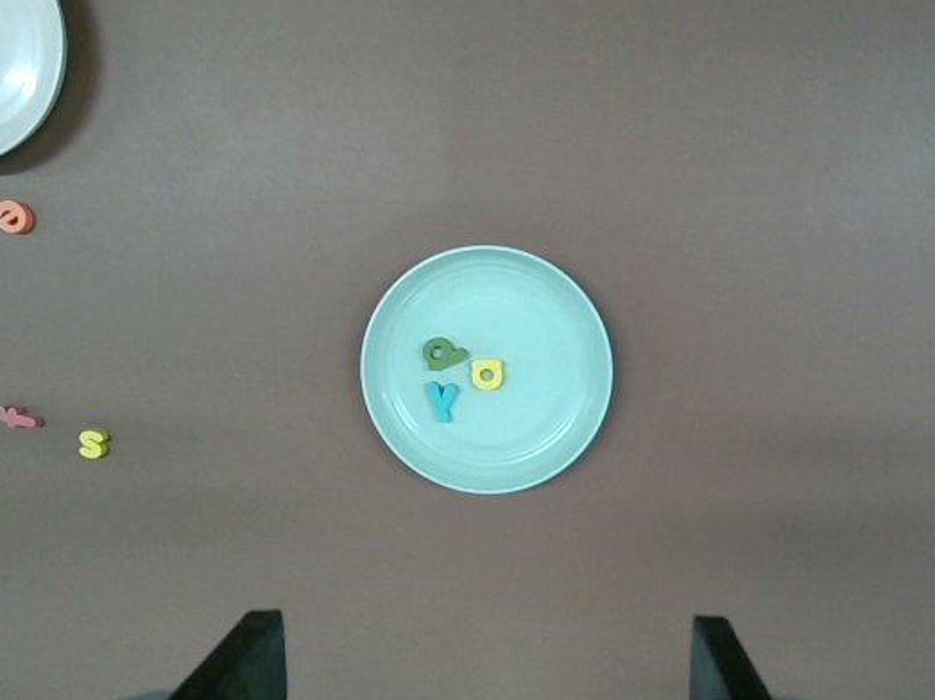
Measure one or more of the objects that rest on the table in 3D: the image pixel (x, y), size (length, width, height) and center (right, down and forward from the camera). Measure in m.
- turquoise plate: [532, 391], [0.195, 0.195, 0.020], [0.016, 0.017, 0.565] m

